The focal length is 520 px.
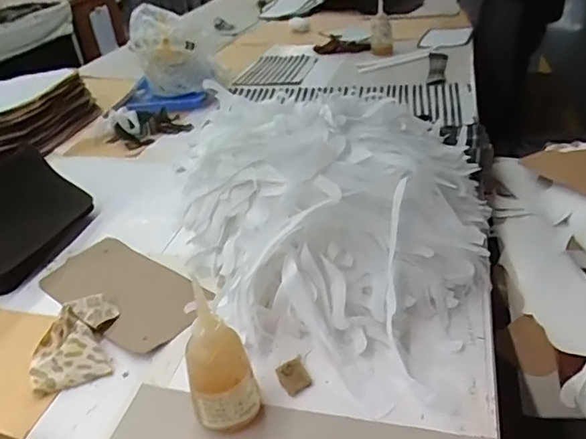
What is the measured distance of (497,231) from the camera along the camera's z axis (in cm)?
77.9

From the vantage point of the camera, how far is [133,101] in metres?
1.277

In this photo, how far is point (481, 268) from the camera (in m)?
0.632

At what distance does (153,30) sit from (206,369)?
0.971 metres

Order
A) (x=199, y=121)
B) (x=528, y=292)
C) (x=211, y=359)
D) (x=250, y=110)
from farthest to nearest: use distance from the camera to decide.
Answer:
(x=199, y=121) > (x=250, y=110) > (x=528, y=292) > (x=211, y=359)

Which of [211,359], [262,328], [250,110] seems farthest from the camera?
[250,110]

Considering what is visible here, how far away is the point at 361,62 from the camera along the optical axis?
1562 mm

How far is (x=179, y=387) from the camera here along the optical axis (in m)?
0.552

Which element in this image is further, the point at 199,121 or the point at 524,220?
the point at 199,121

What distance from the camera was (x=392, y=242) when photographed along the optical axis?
0.613 metres

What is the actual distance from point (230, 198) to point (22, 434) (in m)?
0.342

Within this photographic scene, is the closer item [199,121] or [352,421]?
[352,421]

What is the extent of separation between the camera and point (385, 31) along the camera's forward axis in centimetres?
150.0

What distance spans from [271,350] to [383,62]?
1.314 meters

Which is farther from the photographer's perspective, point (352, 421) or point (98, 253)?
point (98, 253)

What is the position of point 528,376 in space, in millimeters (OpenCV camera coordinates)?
(283, 189, 627)

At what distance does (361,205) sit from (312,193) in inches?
2.37

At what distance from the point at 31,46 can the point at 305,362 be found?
2.538 meters

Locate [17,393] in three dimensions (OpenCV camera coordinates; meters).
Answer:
(-0.302, 0.192, 0.572)

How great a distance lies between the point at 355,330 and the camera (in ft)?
1.884

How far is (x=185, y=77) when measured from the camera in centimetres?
123.3

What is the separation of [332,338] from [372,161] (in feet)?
0.729

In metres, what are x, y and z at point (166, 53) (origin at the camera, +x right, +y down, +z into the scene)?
(-0.303, -0.397, 1.246)
